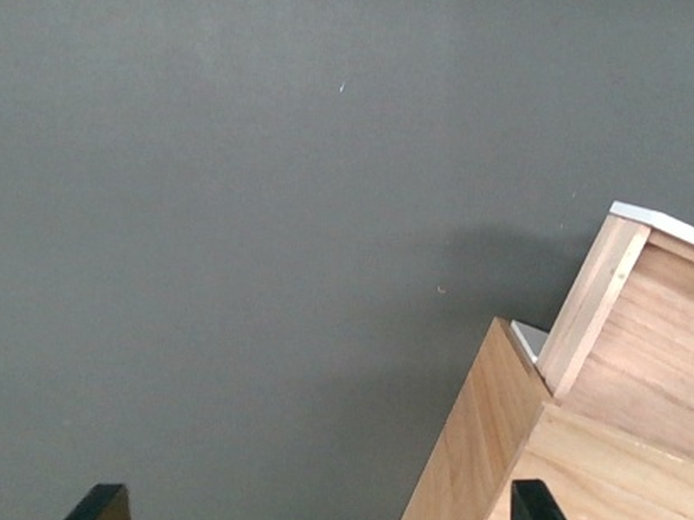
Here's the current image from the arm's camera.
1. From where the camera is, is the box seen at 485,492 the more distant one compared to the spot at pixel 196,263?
No
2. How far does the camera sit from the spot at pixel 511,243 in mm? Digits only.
596
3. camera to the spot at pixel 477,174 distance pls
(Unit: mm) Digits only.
585
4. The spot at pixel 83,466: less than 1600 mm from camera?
Yes
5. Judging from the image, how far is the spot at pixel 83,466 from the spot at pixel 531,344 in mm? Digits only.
467
